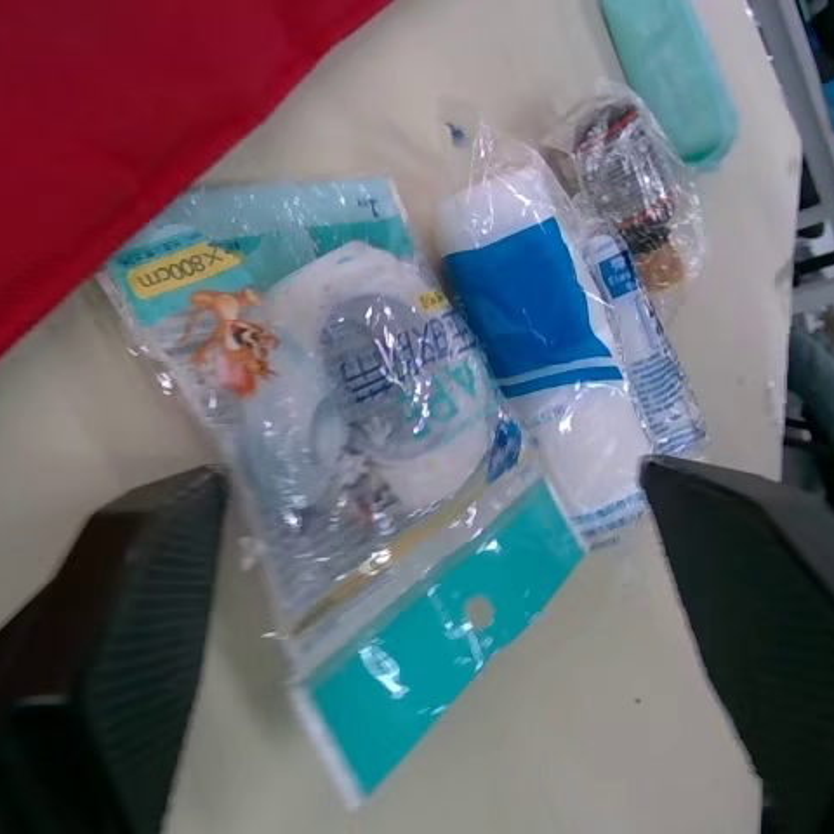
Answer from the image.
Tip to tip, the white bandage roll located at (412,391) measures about 2.0 inches.
